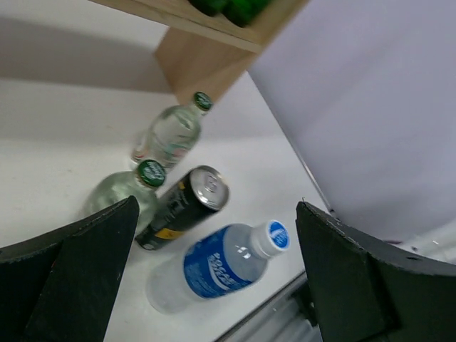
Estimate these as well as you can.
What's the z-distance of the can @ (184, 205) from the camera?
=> 12 in.
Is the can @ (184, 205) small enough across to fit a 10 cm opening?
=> Yep.
